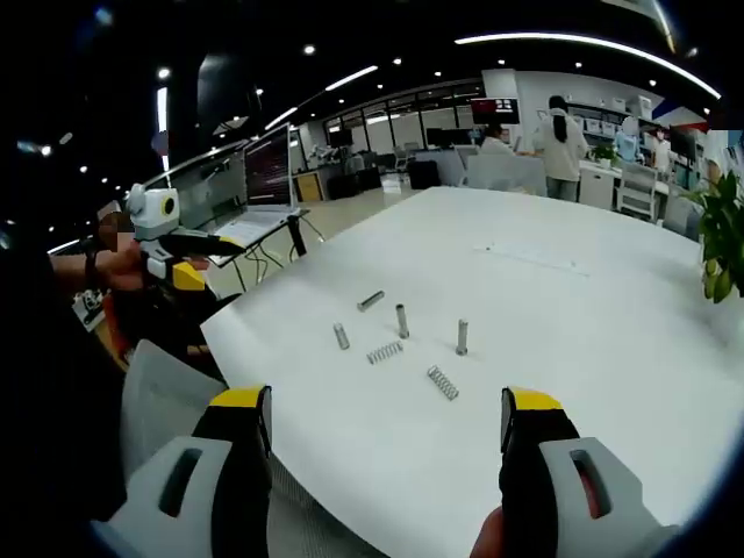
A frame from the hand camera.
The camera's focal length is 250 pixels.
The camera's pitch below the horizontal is 31 degrees.
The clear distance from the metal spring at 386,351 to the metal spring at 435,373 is 63 mm.
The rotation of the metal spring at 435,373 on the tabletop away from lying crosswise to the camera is 64 degrees.
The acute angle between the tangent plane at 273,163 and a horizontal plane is 79 degrees.
